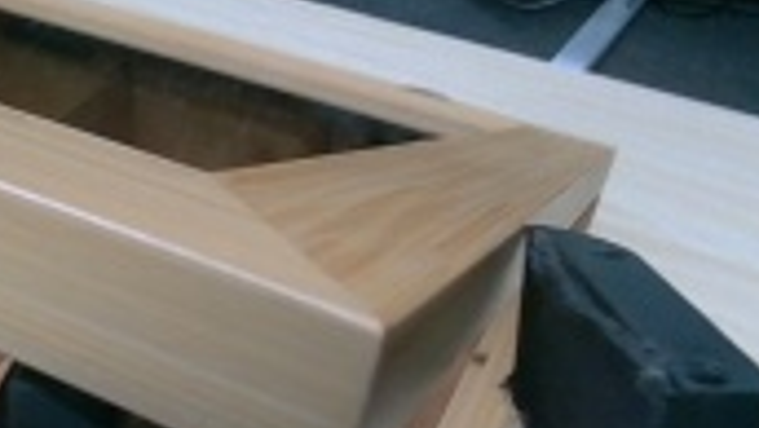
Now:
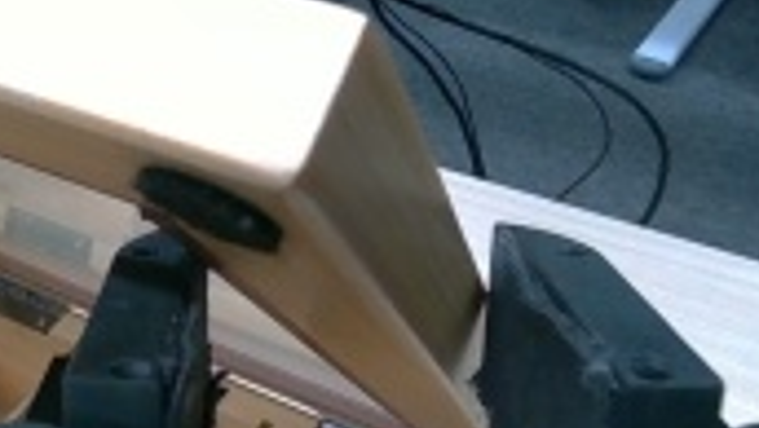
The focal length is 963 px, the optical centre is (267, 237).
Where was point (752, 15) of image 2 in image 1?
[651, 42]
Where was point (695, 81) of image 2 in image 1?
hidden
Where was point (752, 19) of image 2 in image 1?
[651, 45]
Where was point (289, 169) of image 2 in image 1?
moved
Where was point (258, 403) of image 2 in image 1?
hidden
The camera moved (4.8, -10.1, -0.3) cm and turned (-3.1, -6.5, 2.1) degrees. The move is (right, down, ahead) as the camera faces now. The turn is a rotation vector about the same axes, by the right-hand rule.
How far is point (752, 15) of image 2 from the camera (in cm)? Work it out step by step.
In image 1: (651, 42)
Lens distortion: small
With the camera's turn undone = (651, 42) rotated by (3.1, 6.5, -2.1) degrees = (781, -42)
Disparity in y = -42 − 15 = -57 px
Pixels from centre = -42 − 237 = -279 px
Depth = (focal length × move down − pixels from centre × move ahead) ÷ disparity = (963 × (-10.1) − (-279) × (-0.3)) ÷ (-57) = (-9726.3 − 83.7) ÷ (-57) = -9810 ÷ (-57) = 172.1 cm
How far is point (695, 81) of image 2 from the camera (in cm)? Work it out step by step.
In image 1: hidden, so can't triangulate
Depth by eye ≈ 158.4 cm
